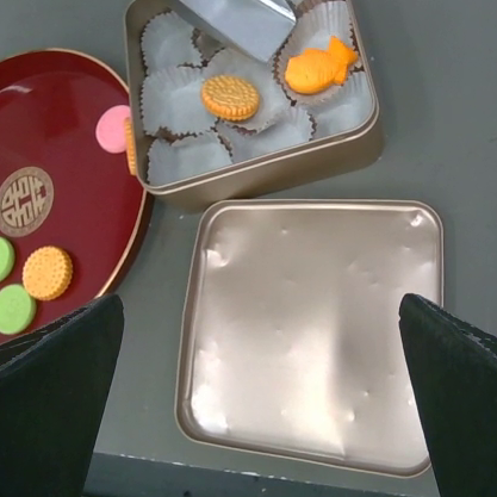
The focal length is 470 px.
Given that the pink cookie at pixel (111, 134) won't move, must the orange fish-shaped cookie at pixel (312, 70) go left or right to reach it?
left

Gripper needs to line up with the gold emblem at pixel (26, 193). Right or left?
left

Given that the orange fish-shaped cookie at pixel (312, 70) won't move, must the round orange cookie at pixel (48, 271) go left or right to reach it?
right

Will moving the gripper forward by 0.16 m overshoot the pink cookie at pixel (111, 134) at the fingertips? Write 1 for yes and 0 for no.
0

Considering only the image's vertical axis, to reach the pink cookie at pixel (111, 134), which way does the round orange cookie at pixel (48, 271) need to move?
up

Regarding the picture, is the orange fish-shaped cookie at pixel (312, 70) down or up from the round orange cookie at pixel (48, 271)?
up

